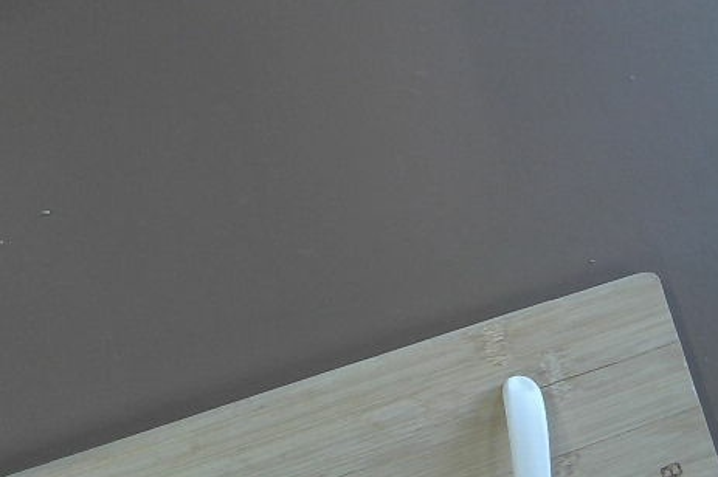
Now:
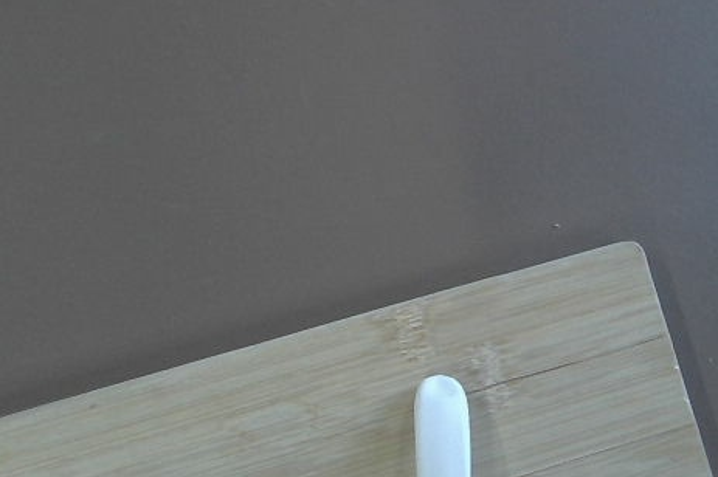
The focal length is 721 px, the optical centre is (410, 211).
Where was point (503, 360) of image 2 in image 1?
[562, 363]
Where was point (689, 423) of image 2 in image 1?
[695, 406]
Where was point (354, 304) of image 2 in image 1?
[445, 324]
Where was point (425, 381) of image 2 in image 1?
[509, 380]
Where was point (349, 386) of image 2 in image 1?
[452, 386]
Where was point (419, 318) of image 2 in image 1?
[500, 333]
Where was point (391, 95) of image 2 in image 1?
[467, 164]
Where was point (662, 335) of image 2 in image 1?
[675, 341]
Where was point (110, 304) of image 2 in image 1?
[260, 329]
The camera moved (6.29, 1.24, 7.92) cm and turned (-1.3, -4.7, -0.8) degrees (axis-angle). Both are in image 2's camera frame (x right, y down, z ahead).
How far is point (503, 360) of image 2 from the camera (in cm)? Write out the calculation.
Same point in image 1: (562, 363)
Lens distortion: small
Corrected for the turn = (562, 363) rotated by (1.3, 4.7, 0.8) degrees = (622, 352)
Disparity in x = 622 - 503 = 119 px
Pixels from centre = 622 - 410 = 212 px
Depth = (focal length * move right - pixels from centre * move ahead) / disparity = (721 * 6.29 - 212 * 7.92) / 119 = (4535.09 - 1679.04) / 119 = 2856.05 / 119 = 24.0 cm
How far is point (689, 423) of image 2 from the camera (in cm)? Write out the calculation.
Same point in image 1: (695, 406)
Lens distortion: small
Corrected for the turn = (695, 406) rotated by (1.3, 4.7, 0.8) degrees = (761, 400)
Disparity in x = 761 - 689 = 72 px
Pixels from centre = 761 - 410 = 351 px
Depth = (focal length * move right - pixels from centre * move ahead) / disparity = (721 * 6.29 - 351 * 7.92) / 72 = (4535.09 - 2779.92) / 72 = 1755.17 / 72 = 24.4 cm
